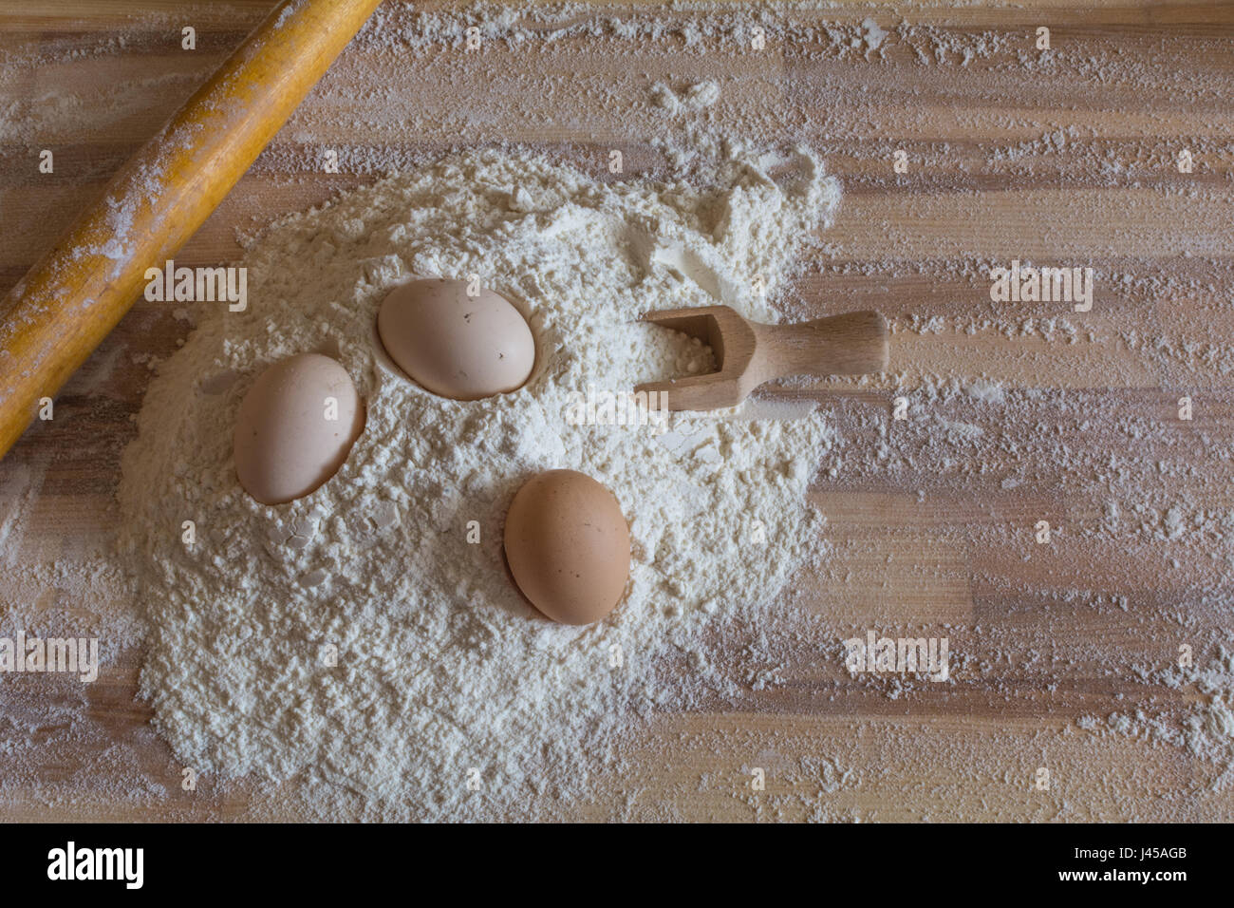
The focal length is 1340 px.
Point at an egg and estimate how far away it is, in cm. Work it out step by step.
Location: (457, 339)
Opposite edges: (378, 311), (532, 366)
Span in the image = √((532 - 378)² + (366 - 311)²) = 164 px
True span ≈ 5.5 cm
Depth = focal length · true span / span in the image = 1340 · 5.5 / 164 = 44.9 cm
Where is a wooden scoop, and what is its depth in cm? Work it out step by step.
Location: (768, 351)
Opposite edges: (637, 388), (887, 339)
Span in the image = √((887 - 637)² + (388 - 339)²) = 255 px
True span ≈ 9.3 cm
Depth = focal length · true span / span in the image = 1340 · 9.3 / 255 = 48.9 cm
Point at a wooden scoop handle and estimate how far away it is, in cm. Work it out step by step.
Location: (822, 346)
Opposite edges: (756, 353), (887, 340)
Span in the image = √((887 - 756)² + (353 - 340)²) = 132 px
True span ≈ 4.8 cm
Depth = focal length · true span / span in the image = 1340 · 4.8 / 132 = 48.7 cm
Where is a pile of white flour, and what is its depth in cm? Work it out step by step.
Location: (460, 464)
Opposite edges: (184, 761), (806, 153)
Span in the image = √((806 - 184)² + (761 - 153)²) = 870 px
True span ≈ 30.6 cm
Depth = focal length · true span / span in the image = 1340 · 30.6 / 870 = 47.1 cm
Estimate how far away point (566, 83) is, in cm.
55.5
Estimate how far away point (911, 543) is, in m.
0.503
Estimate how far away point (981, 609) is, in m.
0.498
